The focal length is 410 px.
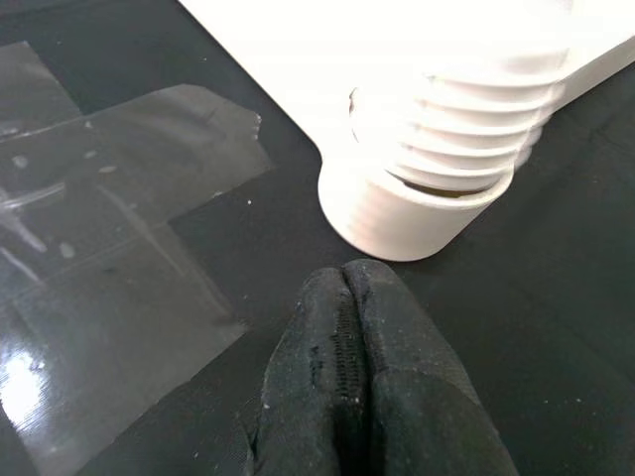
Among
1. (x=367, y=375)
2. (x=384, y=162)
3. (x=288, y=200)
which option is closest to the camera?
(x=367, y=375)

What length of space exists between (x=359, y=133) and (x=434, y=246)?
0.060 metres

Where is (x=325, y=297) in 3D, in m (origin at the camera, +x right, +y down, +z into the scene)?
(0.001, 0.010, 0.071)

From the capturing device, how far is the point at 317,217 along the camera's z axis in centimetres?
18.0

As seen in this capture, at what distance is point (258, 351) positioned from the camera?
0.484 ft

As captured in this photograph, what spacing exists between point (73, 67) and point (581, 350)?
27.2 cm

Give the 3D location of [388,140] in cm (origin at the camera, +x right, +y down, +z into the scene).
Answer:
(2.0, -2.9, 11.8)

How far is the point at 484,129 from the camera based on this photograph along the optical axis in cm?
10.1

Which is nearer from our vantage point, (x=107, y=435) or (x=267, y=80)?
(x=107, y=435)

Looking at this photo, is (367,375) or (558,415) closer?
(367,375)

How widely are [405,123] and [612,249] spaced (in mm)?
162

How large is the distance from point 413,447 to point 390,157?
3.48 inches

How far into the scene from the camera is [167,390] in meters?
0.136

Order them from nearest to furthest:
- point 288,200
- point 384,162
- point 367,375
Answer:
point 367,375
point 384,162
point 288,200

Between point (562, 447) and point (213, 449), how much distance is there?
11.6 centimetres

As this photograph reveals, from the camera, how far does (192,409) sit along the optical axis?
135mm

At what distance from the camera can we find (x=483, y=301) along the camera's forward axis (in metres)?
0.147

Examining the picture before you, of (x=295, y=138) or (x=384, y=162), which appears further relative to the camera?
(x=295, y=138)

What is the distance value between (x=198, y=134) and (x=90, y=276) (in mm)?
81

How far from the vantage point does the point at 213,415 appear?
0.135 m

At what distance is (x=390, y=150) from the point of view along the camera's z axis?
0.391 feet

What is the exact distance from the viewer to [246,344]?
0.148 meters

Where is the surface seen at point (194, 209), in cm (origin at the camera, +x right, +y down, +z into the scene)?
(-5.3, -1.3, 17.2)
